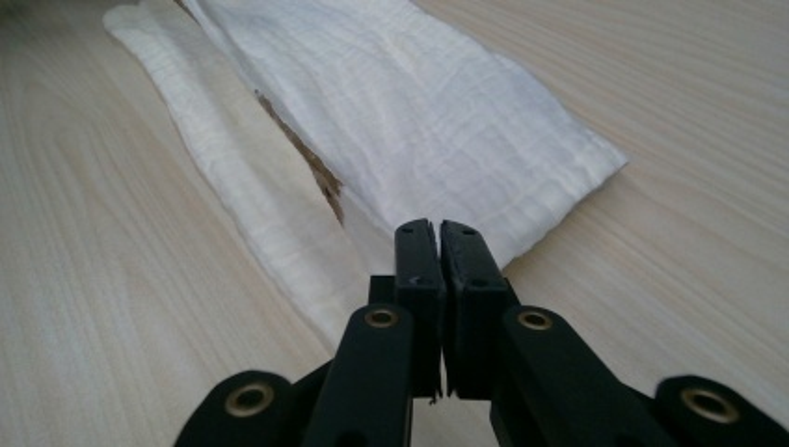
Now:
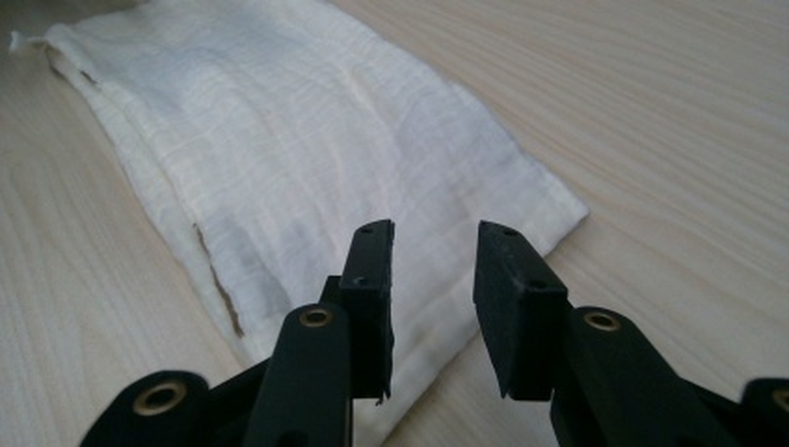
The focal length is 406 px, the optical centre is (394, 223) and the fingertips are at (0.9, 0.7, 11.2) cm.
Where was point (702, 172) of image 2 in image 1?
[719, 141]
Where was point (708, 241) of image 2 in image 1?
[725, 203]
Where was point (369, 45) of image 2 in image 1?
[412, 16]
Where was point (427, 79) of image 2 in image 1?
[469, 48]
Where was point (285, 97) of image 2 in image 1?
[332, 60]
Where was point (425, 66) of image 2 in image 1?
[466, 37]
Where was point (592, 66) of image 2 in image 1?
[610, 44]
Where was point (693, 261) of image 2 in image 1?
[711, 221]
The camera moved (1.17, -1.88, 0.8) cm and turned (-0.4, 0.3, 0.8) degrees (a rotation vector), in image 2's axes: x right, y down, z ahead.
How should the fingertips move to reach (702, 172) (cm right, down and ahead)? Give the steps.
Match in image 1: (719, 141)
Lens distortion: small
Corrected for the turn = (719, 141) rotated by (0.4, -0.3, -0.8) degrees = (715, 134)
Parallax in y = 134 - 172 = -38 px
Pixels from centre = 134 - 223 = -89 px
Depth = (focal length · move down - pixels from centre · move ahead) / parallax = (406 · (-1.88) - (-89) · 0.8) / (-38) = (-763.28 - (-71.2)) / (-38) = -692.08 / (-38) = 18.2 cm
Right of the camera ≈ 14.0 cm
Down from the camera ≈ -2.3 cm
From the fingertips = (right, down, depth) - fingertips = (14.0, -2.3, 18.2) - (0.9, 0.7, 11.2) = (13.1, -3.0, 7.0) cm
Between the fingers? no
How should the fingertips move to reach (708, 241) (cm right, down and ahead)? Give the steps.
Match in image 1: (725, 203)
Lens distortion: small
Corrected for the turn = (725, 203) rotated by (0.4, -0.3, -0.8) degrees = (721, 196)
Parallax in y = 196 - 241 = -45 px
Pixels from centre = 196 - 223 = -27 px
Depth = (focal length · move down - pixels from centre · move ahead) / parallax = (406 · (-1.88) - (-27) · 0.8) / (-45) = (-763.28 - (-21.6)) / (-45) = -741.68 / (-45) = 16.5 cm
Right of the camera = (x - centre x) · depth / focal length = (708 - 394) · 16.5 / 406 = 12.8 cm
Down from the camera = (y - centre y) · depth / focal length = (241 - 223) · 16.5 / 406 = 0.7 cm
From the fingertips = (right, down, depth) - fingertips = (12.8, 0.7, 16.5) - (0.9, 0.7, 11.2) = (11.9, 0.0, 5.3) cm
Between the fingers? no
